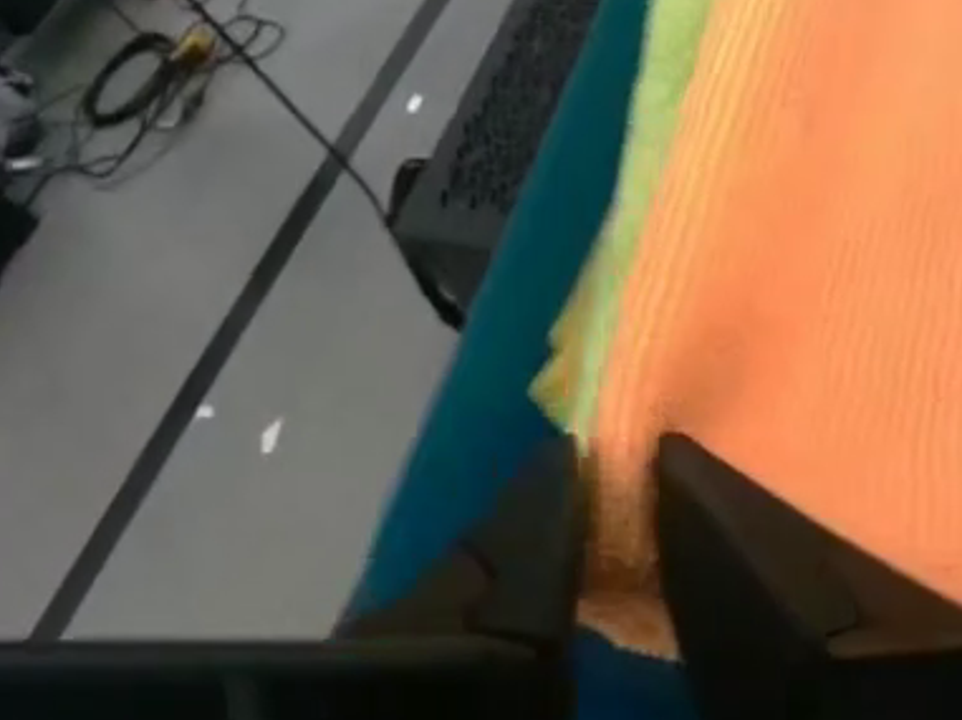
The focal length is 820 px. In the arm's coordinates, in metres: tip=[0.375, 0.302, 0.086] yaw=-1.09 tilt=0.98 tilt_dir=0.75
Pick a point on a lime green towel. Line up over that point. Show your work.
Lime green towel: at (670, 59)
Where the gripper would land: (620, 475)
Error right in the image ≈ 0.015 m
Error up in the image ≈ 0.070 m
Image right, in the arm's axes = (cos(yaw), sin(yaw)) = (cos(-1.09), sin(-1.09)) = (0.462, -0.887)
Image up, in the arm's axes = (-sin(yaw), cos(yaw)) = (0.887, 0.462)
Move = error right × image right + error up × image up = 0.015 × (0.462, -0.887) + 0.070 × (0.887, 0.462) = (0.069, 0.019) m
Goal = tip + move = (0.375, 0.302) + (0.069, 0.019) = (0.444, 0.321) m
Distance to move = √(0.069² + 0.019²) = 0.072 m
Lined up before the move (within 0.02 m)? 0.072 ≥ 0.02, so no
